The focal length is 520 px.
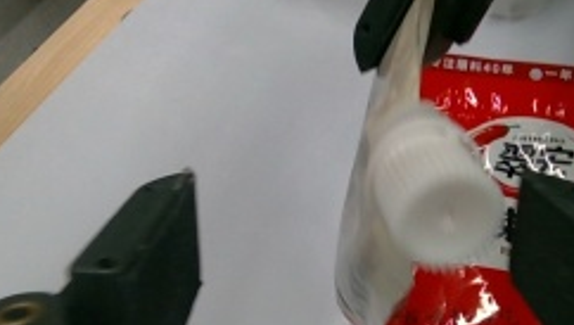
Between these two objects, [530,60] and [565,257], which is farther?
[530,60]

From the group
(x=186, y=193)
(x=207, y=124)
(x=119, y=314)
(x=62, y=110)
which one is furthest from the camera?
(x=62, y=110)

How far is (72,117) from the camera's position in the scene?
1.369 ft

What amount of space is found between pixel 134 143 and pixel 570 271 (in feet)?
1.141

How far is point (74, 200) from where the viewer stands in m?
0.367

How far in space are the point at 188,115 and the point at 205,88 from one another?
0.028 meters

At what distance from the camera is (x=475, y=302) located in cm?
25.2

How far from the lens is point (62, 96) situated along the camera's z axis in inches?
17.14

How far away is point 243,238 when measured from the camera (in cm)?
32.2

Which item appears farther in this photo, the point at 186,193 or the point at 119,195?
the point at 119,195

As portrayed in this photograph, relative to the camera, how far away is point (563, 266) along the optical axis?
8.3 centimetres

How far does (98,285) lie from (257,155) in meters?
0.291

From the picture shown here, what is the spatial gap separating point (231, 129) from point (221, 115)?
17 mm

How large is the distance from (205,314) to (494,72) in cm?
24.4

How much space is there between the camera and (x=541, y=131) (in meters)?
0.320

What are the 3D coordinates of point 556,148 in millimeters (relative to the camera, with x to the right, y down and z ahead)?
(166, -9, 312)

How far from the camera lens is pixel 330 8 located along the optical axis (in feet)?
1.437

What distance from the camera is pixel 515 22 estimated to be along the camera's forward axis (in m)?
0.386

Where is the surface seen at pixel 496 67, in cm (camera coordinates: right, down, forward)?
(14.2, -6.4, 34.5)

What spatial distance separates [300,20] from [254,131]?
0.121m

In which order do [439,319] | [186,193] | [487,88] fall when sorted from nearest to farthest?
[186,193] → [439,319] → [487,88]

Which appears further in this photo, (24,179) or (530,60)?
(24,179)

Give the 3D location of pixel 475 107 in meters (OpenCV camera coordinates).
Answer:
(0.125, -0.036, 0.338)
